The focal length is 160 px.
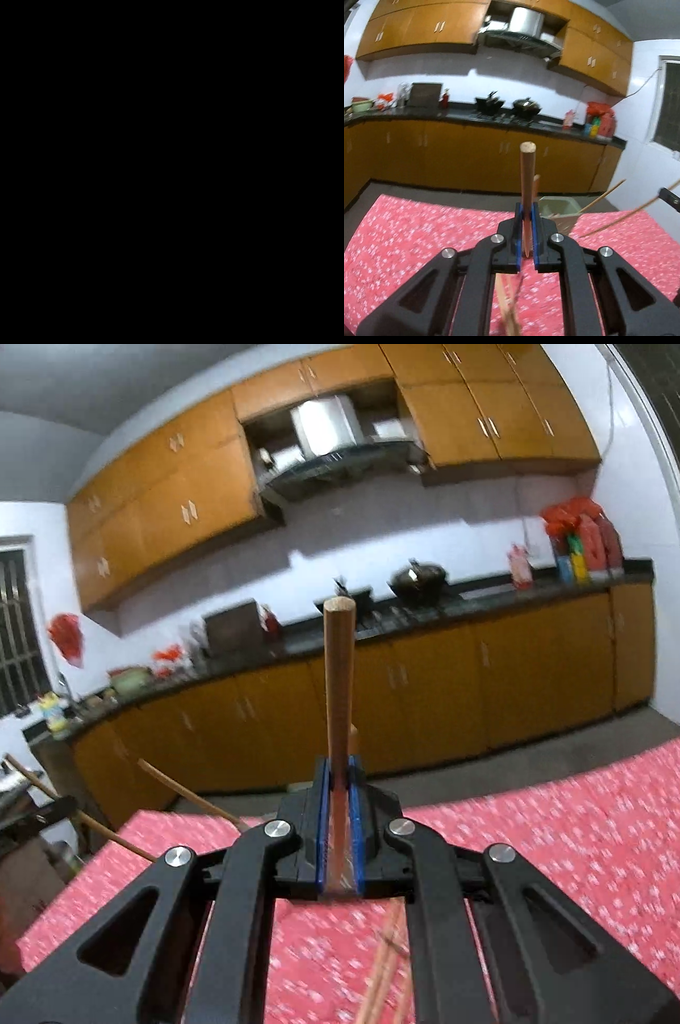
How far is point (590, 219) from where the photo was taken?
546 millimetres

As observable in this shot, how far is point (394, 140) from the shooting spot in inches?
47.62

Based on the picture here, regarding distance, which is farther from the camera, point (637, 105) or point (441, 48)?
point (637, 105)

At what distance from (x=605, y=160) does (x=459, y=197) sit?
1.784 metres

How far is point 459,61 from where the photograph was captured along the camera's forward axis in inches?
59.59

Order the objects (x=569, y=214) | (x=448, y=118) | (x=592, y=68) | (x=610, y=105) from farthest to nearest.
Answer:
(x=610, y=105) → (x=592, y=68) → (x=448, y=118) → (x=569, y=214)

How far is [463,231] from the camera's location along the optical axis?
402mm

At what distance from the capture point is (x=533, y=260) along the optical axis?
350 mm

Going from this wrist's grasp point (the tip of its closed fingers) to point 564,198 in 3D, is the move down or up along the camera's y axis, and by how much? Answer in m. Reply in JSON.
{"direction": "down", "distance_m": 0.041}

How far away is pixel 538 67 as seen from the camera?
1708mm

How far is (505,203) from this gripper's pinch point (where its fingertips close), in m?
1.511

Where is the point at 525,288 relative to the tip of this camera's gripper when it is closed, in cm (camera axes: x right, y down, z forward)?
(1.2, 22.9, 14.3)

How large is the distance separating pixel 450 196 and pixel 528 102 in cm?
125.4

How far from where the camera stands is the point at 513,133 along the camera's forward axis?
1427 millimetres

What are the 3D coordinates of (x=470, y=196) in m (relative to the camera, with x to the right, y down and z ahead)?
(-0.430, 0.293, 1.595)

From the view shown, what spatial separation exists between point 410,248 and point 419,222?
0.309 ft

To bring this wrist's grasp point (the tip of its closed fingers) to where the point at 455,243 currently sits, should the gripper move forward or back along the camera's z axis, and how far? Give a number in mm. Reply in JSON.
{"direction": "forward", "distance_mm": 228}

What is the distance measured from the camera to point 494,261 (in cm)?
6.3

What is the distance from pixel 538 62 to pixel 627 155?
5.513ft

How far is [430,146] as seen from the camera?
4.337 feet

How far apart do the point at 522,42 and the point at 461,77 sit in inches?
31.67

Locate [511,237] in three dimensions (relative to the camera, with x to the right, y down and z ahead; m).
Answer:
(-0.001, 0.036, 0.077)

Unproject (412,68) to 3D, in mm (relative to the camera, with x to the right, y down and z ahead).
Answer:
(-1279, -1219, 1407)

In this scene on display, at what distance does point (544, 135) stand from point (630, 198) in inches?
54.65

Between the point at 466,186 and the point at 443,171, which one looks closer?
the point at 443,171

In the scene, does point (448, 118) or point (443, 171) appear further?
point (443, 171)

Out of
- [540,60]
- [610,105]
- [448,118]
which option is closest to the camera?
[448,118]
